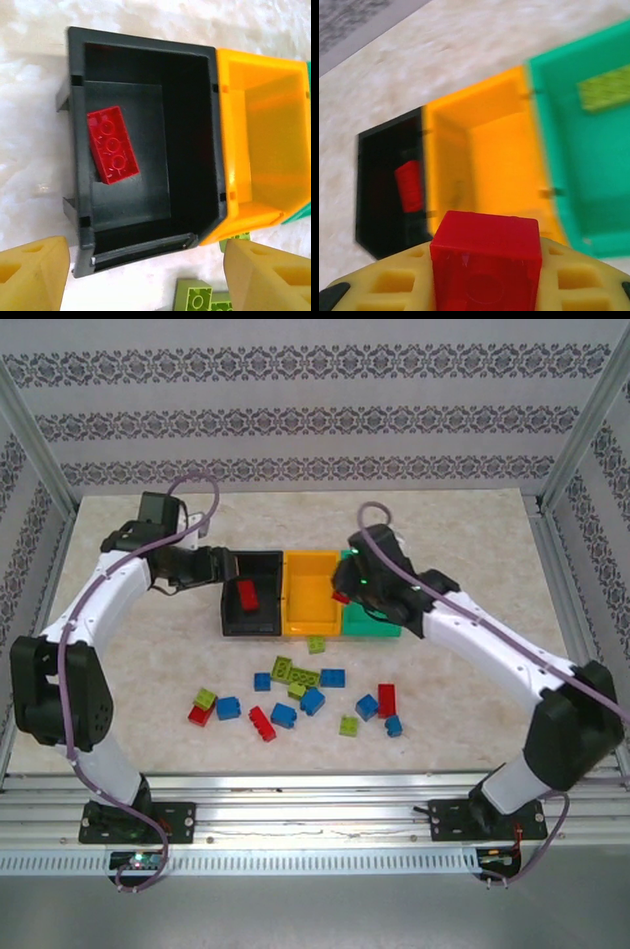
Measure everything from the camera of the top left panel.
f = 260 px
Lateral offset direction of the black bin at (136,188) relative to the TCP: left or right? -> Left.
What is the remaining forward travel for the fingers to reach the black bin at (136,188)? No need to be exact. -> Approximately 15 cm.
